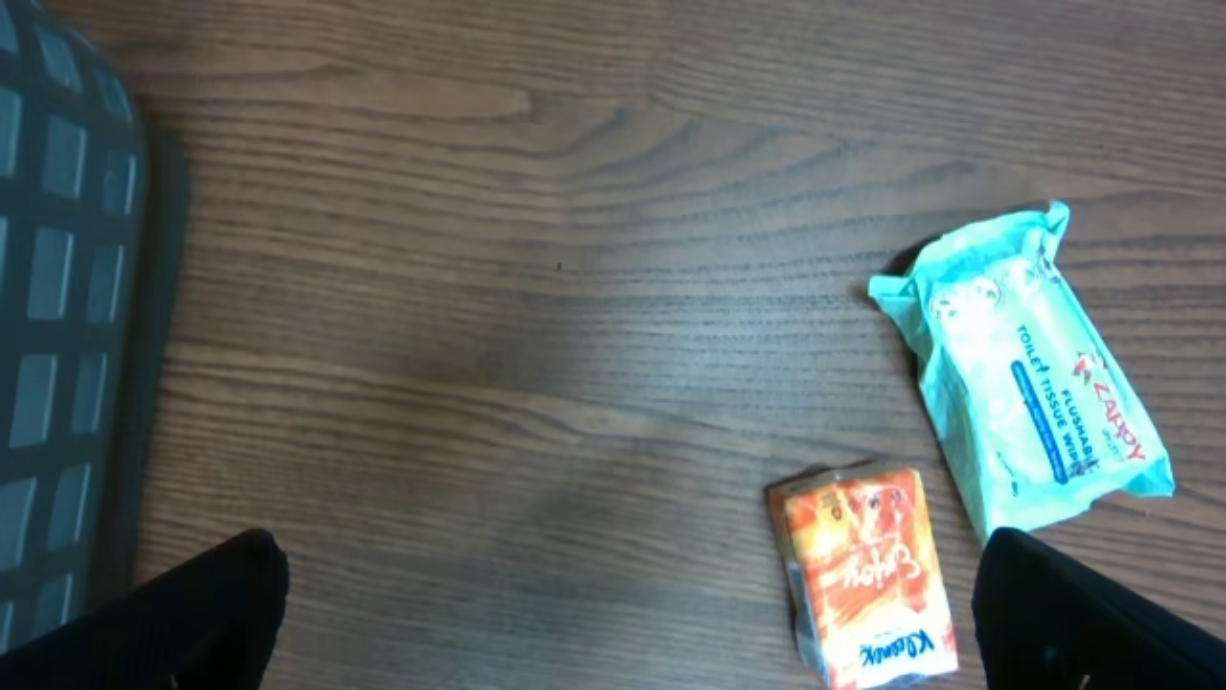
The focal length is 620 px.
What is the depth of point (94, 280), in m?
0.19
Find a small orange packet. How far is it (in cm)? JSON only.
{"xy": [849, 514], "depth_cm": 22.3}
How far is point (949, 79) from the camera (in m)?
0.26
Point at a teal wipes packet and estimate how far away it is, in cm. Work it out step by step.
Position in the image: (1041, 420)
Edge pixels: (960, 230), (1076, 514)
Size in pixels = √((1076 - 960)² + (514 - 230)²) = 307 px
True size ≈ 11.5 cm
Distance from the camera = focal length · true size / size in pixels = 620 · 11.5 / 307 = 23.2 cm
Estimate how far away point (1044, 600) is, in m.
0.08
